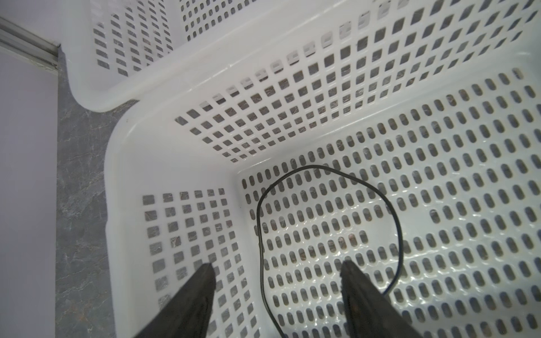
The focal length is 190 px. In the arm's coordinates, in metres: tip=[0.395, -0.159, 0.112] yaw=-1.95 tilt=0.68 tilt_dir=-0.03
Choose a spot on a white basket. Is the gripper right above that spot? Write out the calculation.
White basket: pixel (395, 92)
Where the gripper would land: (298, 240)
Error right in the picture ≈ 0.089 m
Error up in the picture ≈ 0.118 m
Picture right, in the arm's axes = (cos(yaw), sin(yaw)) = (cos(-1.95), sin(-1.95)) = (-0.370, -0.929)
Picture up, in the arm's axes = (-sin(yaw), cos(yaw)) = (0.929, -0.370)
Move = error right × picture right + error up × picture up = 0.089 × (-0.370, -0.929) + 0.118 × (0.929, -0.370) = (0.077, -0.126) m
Target = tip + move = (0.395, -0.159) + (0.077, -0.126) = (0.472, -0.285) m
Length of the move = √(0.077² + (-0.126)²) = 0.148 m
Lined up (within 0.02 m)? 0.148 ≥ 0.02, so no
